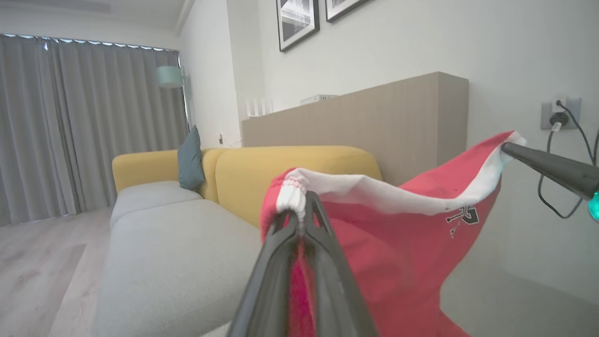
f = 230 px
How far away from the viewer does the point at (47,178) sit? 249.2cm.
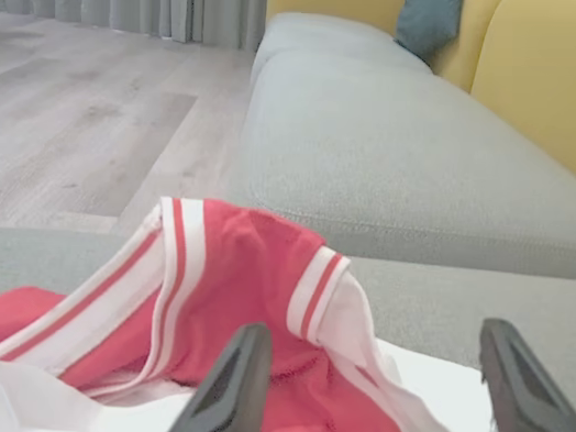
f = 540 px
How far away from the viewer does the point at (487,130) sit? 99.2cm.
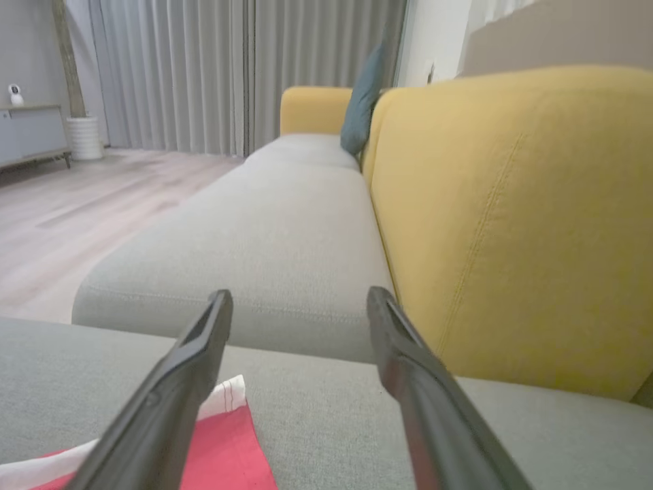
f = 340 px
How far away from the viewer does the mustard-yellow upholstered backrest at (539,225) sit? 37.2cm.
